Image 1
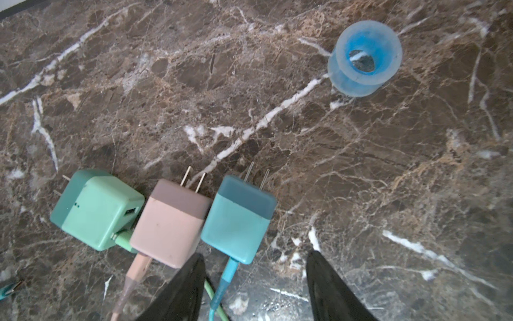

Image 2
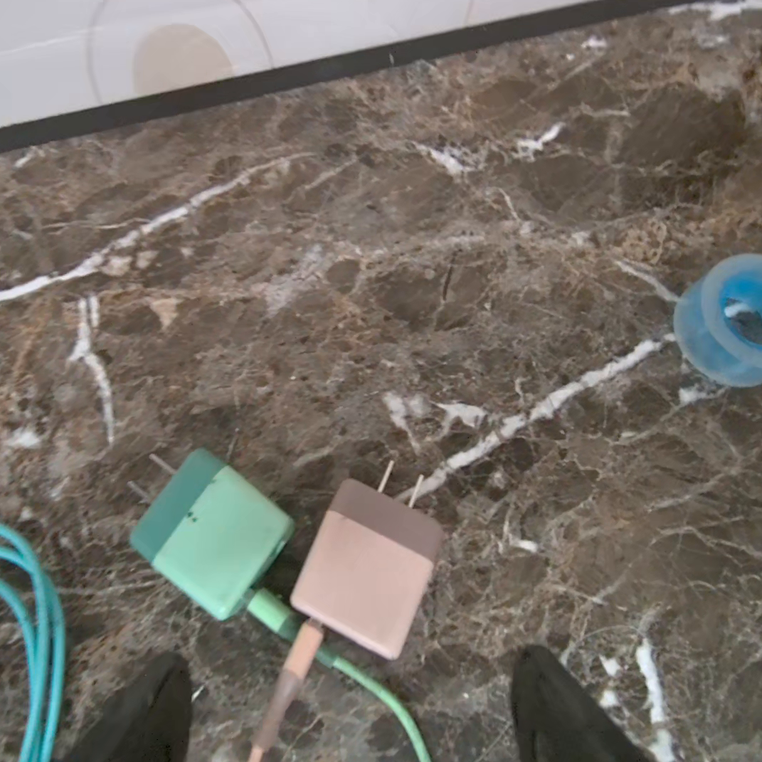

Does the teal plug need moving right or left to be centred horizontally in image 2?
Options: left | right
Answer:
right
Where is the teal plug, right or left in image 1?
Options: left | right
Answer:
left
